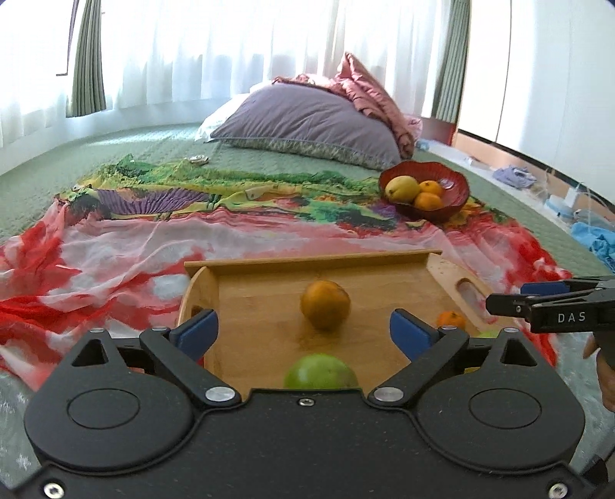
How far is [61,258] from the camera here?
319 millimetres

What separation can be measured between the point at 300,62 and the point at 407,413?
167.3cm

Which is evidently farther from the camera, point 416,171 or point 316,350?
point 416,171

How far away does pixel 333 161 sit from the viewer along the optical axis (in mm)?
915

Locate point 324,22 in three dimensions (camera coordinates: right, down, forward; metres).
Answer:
(0.101, -1.223, 1.250)

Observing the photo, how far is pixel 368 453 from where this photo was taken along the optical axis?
42mm

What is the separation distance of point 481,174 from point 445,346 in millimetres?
1247

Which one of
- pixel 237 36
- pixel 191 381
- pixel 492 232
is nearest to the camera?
pixel 191 381

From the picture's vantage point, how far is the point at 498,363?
2.51 inches

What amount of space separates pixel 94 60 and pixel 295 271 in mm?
1616

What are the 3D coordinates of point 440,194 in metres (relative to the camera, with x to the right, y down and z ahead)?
(0.310, -0.109, 0.606)

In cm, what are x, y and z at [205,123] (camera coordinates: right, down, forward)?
(-41.7, -49.1, 106.0)

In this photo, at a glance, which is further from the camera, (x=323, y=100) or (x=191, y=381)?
(x=323, y=100)

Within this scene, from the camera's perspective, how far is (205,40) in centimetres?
120.5

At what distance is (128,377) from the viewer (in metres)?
0.058

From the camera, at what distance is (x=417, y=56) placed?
56.11 inches

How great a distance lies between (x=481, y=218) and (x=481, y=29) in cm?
145.2

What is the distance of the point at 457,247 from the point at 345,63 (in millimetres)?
974

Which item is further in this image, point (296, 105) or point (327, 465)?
point (296, 105)

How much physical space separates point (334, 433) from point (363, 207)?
0.542 m

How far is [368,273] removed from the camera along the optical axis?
38.0cm

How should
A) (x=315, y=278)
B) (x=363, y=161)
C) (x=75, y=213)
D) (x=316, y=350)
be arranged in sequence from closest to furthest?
1. (x=316, y=350)
2. (x=315, y=278)
3. (x=75, y=213)
4. (x=363, y=161)

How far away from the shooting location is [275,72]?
4.526 feet
